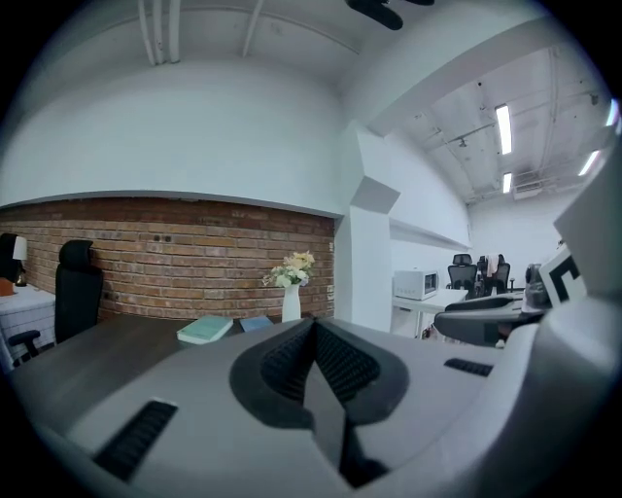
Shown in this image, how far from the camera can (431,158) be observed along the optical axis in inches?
83.80

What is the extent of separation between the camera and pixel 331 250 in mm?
1066

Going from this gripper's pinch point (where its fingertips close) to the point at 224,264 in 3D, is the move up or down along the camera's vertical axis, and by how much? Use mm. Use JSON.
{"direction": "down", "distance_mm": 34}

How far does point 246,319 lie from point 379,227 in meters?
1.079

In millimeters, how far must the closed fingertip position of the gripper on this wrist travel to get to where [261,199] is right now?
745

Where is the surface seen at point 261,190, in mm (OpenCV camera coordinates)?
(-266, -312, 733)

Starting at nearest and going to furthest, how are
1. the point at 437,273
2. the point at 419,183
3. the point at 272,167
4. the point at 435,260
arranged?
the point at 272,167 → the point at 437,273 → the point at 419,183 → the point at 435,260

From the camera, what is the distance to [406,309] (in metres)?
1.173

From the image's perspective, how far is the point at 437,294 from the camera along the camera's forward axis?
1.174 m

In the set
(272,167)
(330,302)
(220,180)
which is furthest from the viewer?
(330,302)

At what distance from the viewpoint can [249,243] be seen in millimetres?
814

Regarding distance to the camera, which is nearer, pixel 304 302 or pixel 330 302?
pixel 304 302

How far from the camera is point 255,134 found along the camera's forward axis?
72.9 cm

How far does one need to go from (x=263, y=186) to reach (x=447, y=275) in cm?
334.9

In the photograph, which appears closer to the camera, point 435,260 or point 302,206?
point 302,206

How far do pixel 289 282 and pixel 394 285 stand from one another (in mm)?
1094

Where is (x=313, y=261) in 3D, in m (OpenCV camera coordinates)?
(0.009, 0.064, 0.725)

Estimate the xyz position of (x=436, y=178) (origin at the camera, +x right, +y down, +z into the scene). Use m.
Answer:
(2.333, -1.304, 2.087)

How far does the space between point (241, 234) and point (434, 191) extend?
9.248ft

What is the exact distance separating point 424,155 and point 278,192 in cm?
283.2

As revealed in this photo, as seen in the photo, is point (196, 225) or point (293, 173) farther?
point (293, 173)

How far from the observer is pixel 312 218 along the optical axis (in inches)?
39.97

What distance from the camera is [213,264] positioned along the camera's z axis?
714 mm

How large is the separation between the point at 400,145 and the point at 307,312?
7.483ft

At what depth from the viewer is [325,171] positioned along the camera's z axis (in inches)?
36.76

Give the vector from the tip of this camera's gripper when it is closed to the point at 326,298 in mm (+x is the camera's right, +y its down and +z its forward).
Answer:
(94, 301, 898)

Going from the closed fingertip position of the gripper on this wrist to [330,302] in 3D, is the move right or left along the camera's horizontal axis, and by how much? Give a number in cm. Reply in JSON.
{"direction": "right", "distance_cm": 13.2}
